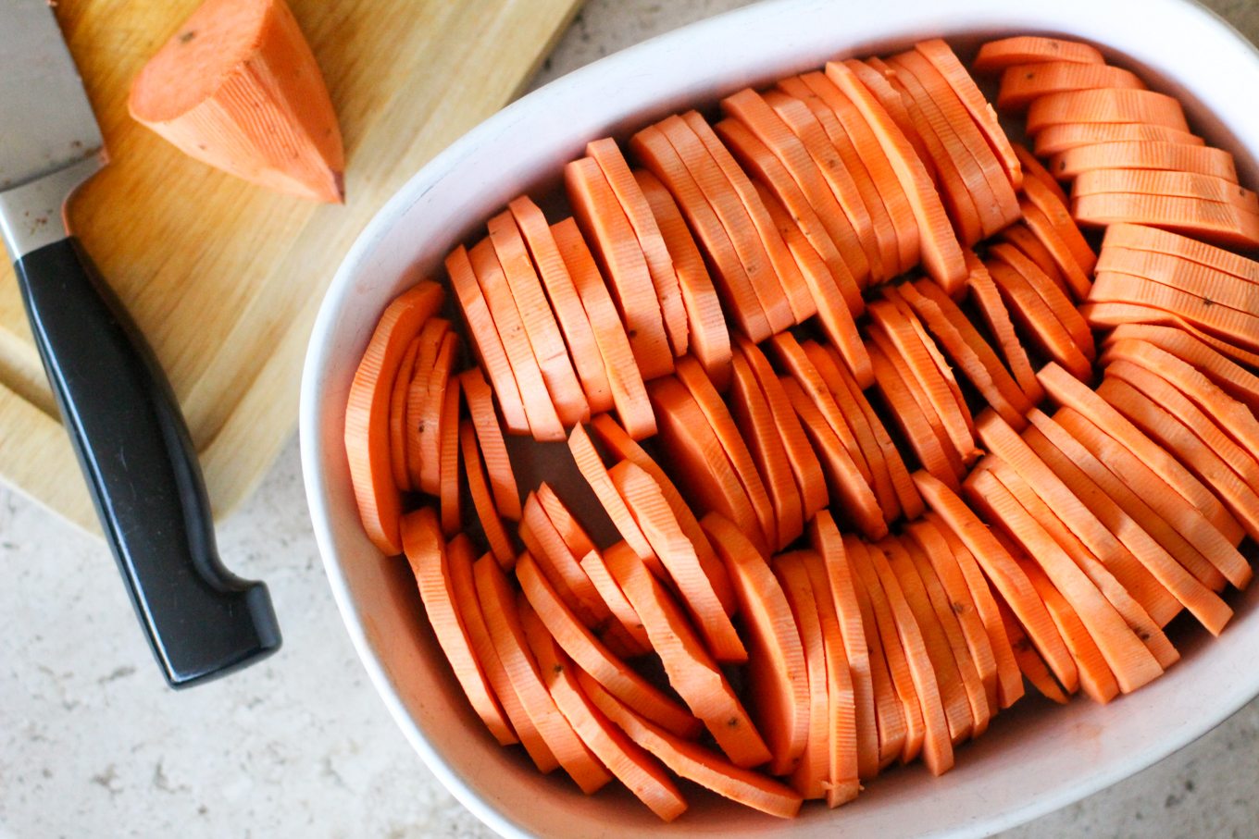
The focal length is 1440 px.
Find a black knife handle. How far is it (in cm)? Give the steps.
Location: (140, 471)
Endpoints: (45, 248), (227, 671)
Size in the image = sqrt((227 - 45)^2 + (671 - 248)^2) = 460 px
Physical size ≈ 11.5 cm
Distance = focal length * physical size / size in the image = 1440 * 11.5 / 460 = 36.0 cm
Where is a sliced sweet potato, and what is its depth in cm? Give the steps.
Location: (375, 414)
Endpoints: (367, 537), (403, 293)
Size in the image = sqrt((403 - 367)^2 + (537 - 293)^2) = 247 px
Physical size ≈ 6.0 cm
Distance = focal length * physical size / size in the image = 1440 * 6.0 / 247 = 35.0 cm
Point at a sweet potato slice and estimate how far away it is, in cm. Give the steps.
Location: (849, 635)
Endpoints: (824, 511), (874, 775)
Size in the image = sqrt((874 - 824)^2 + (775 - 511)^2) = 269 px
Physical size ≈ 6.4 cm
Distance = focal length * physical size / size in the image = 1440 * 6.4 / 269 = 34.3 cm
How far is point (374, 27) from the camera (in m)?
0.381
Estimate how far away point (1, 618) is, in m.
0.427
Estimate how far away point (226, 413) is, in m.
0.385
